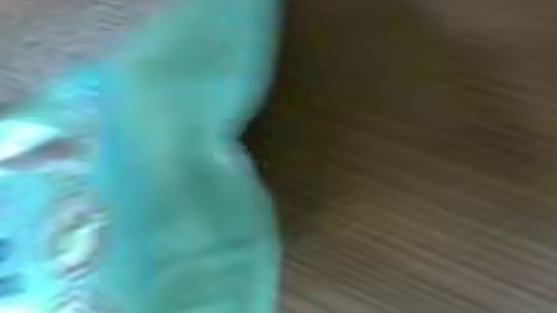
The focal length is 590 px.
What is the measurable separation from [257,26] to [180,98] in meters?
0.018

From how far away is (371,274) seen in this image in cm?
10.3

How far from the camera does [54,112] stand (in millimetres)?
130

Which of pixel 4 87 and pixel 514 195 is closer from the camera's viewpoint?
pixel 514 195

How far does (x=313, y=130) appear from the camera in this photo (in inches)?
3.90

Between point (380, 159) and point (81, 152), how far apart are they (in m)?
0.068

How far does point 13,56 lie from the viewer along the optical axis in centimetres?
13.3

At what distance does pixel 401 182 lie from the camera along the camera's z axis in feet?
0.309

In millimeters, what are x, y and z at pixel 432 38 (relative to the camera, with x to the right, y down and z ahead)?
(21, -16, 85)

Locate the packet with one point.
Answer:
(162, 267)

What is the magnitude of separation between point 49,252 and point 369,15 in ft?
0.332

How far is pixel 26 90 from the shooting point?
0.441 ft

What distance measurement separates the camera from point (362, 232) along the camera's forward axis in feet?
0.331

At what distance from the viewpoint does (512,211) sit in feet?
0.285

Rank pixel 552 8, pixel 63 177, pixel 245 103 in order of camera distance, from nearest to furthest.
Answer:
pixel 552 8 → pixel 245 103 → pixel 63 177

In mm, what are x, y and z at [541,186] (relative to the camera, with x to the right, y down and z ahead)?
(35, 4, 84)

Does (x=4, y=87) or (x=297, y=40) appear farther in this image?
(x=4, y=87)
